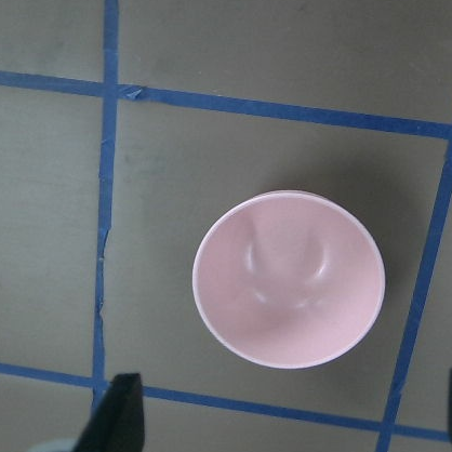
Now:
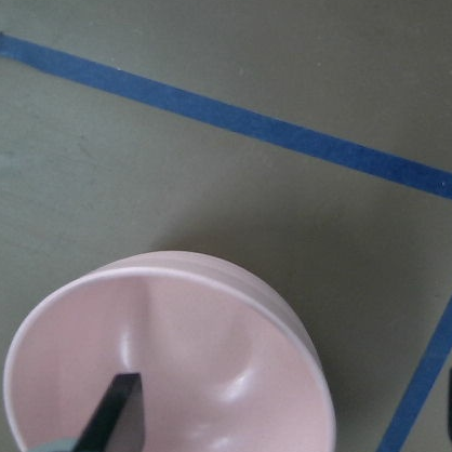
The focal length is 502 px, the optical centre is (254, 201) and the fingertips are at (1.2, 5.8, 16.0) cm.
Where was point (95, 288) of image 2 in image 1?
[231, 219]
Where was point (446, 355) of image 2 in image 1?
[441, 232]
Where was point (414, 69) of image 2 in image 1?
[390, 65]
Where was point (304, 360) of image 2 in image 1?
[362, 234]
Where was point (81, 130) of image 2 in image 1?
[200, 136]
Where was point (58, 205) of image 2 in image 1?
[190, 185]
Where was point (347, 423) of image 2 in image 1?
[389, 290]
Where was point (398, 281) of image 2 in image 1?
[403, 191]
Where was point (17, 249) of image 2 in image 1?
[166, 218]
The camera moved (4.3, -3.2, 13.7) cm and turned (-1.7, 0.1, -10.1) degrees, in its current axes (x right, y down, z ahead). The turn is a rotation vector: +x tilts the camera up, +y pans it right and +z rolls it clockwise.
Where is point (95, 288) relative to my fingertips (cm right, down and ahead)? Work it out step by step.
Same point in image 1: (231, 219)
Lens distortion: small
Corrected for the turn = (231, 219) rotated by (1.7, -0.1, 10.1) degrees = (229, 200)
Shift in x = 229 - 95 = 134 px
Pixels from centre = 229 - 254 = -25 px
Depth = (focal length * move right - pixels from centre * move ahead) / shift = (502 * 4.3 - (-25) * 13.7) / 134 = (2158.6 - (-342.5)) / 134 = 2501.1 / 134 = 18.7 cm
Right of the camera = (x - centre x) * depth / focal length = (95 - 254) * 18.7 / 502 = -5.9 cm
Down from the camera = (y - centre y) * depth / focal length = (288 - 201) * 18.7 / 502 = 3.2 cm
Offset = (right, down, depth) - fingertips = (-5.9, 3.2, 18.7) - (1.2, 5.8, 16.0) = (-7.1, -2.6, 2.7) cm
Between the fingers? no
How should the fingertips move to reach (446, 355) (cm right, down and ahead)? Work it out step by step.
Same point in image 1: (441, 232)
Lens distortion: small
Corrected for the turn = (441, 232) rotated by (1.7, -0.1, 10.1) degrees = (433, 249)
Shift in y = 249 - 355 = -106 px
Pixels from centre = 249 - 201 = 48 px
Depth = (focal length * move down - pixels from centre * move ahead) / shift = (502 * (-3.2) - 48 * 13.7) / (-106) = (-1606.4 - 657.6) / (-106) = -2264 / (-106) = 21.4 cm
Right of the camera = (x - centre x) * depth / focal length = (446 - 254) * 21.4 / 502 = 8.2 cm
Down from the camera = (y - centre y) * depth / focal length = (355 - 201) * 21.4 / 502 = 6.6 cm
Offset = (right, down, depth) - fingertips = (8.2, 6.6, 21.4) - (1.2, 5.8, 16.0) = (7.0, 0.8, 5.4) cm
Between the fingers? no
